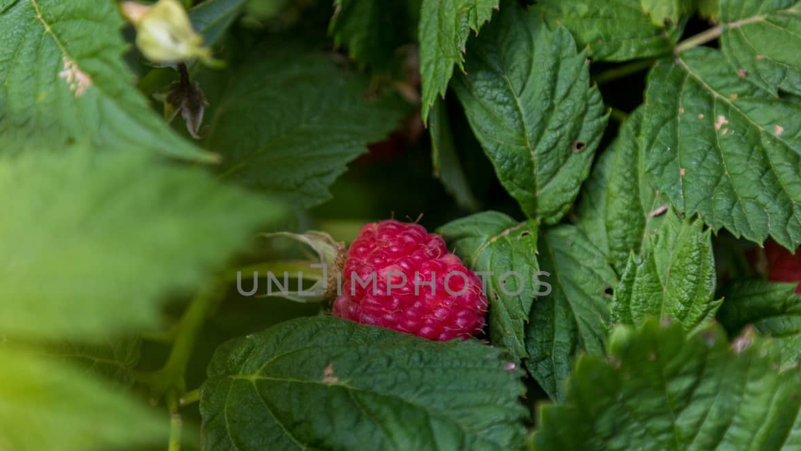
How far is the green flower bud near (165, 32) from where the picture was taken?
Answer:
approximately 0.162 m
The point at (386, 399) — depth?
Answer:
approximately 0.174 m
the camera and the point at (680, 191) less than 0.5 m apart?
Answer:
yes
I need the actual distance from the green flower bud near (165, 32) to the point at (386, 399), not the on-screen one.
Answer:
approximately 0.062 m
